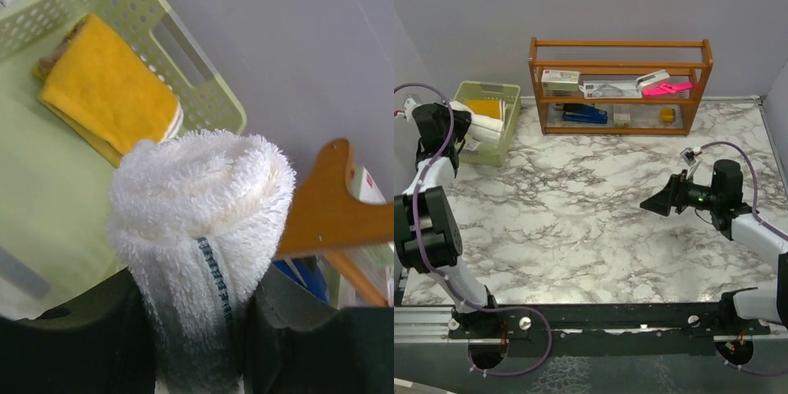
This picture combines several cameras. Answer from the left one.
### Estimate, in the real 3D scene, the distance from pixel 258,269 to pixel 22,278.
18.7 centimetres.

### From where this photo was taken, how far away is pixel 22,278?
23.1 centimetres.

### Can you tell me which is farther away, pixel 213,89 or pixel 242,227?
Pixel 213,89.

